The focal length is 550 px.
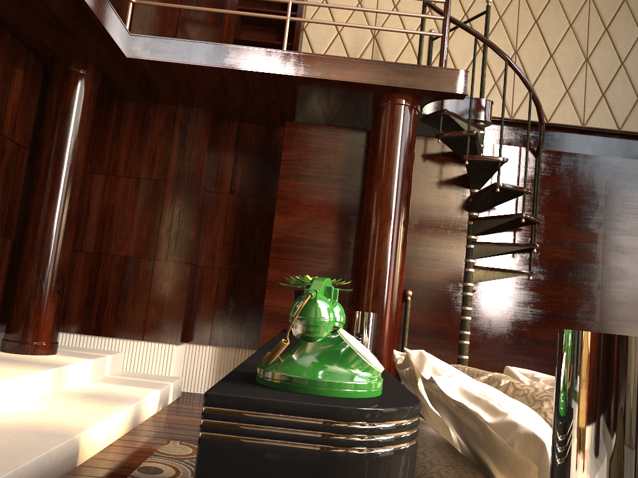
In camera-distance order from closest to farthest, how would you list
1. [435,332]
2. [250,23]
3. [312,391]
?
[312,391] → [435,332] → [250,23]

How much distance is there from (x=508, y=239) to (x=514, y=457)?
3.31 m

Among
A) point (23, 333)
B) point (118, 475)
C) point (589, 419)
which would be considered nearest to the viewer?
point (589, 419)

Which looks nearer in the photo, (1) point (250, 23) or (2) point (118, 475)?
(2) point (118, 475)

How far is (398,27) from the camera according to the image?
469cm

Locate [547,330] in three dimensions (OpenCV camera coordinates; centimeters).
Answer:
(159, 63, 384)

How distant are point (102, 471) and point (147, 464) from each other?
19cm

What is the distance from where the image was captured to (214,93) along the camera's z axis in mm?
3975

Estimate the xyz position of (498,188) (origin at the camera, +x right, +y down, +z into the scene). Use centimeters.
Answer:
(115, -32, 352)

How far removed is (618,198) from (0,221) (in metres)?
4.18

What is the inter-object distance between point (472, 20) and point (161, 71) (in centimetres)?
238

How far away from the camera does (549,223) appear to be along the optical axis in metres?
3.93

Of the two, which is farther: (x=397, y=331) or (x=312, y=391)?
(x=397, y=331)

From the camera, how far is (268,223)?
175 inches

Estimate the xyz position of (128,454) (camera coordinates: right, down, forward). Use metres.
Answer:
(-0.87, 0.99, 2.54)

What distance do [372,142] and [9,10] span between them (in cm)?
226

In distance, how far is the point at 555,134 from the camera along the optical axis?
4695mm

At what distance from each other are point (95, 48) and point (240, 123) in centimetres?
137

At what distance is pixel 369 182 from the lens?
11.9 feet

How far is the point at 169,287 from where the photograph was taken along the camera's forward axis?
415 cm

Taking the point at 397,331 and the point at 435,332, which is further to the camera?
the point at 435,332

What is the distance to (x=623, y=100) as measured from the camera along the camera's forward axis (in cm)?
464

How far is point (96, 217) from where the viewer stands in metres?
4.20
